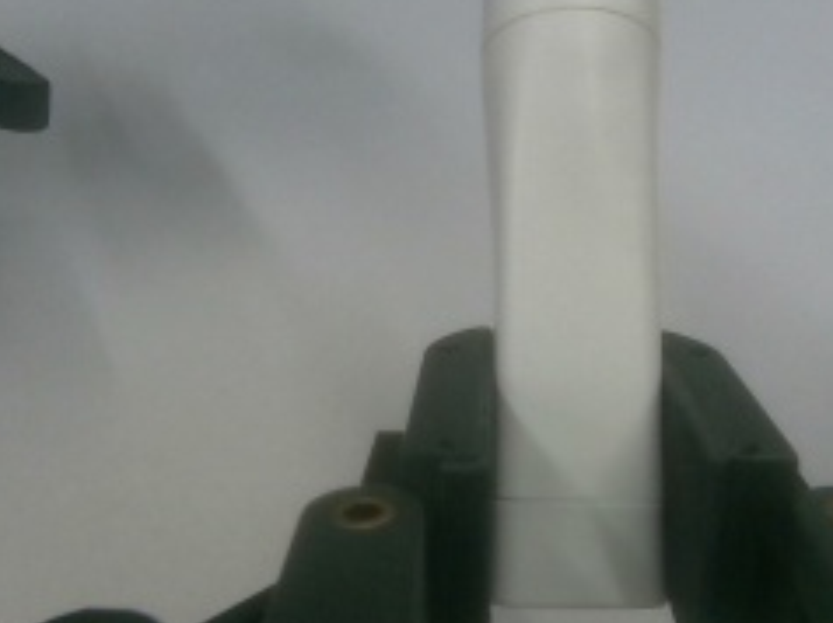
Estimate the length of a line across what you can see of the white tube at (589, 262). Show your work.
Actual span ≈ 1.8 cm
Endpoints: (498, 262), (652, 262)
Apparent span = 652 - 498 = 154 px
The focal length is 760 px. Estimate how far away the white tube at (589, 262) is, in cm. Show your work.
Distance = focal length · actual span / apparent span = 760 · 1.8 / 154 = 8.9 cm
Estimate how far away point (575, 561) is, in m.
0.083
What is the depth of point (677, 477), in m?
0.080
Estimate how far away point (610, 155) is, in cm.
8.6
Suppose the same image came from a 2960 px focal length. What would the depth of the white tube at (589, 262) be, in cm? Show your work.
Distance = focal length · actual span / apparent span = 2960 · 1.8 / 154 = 34.6 cm
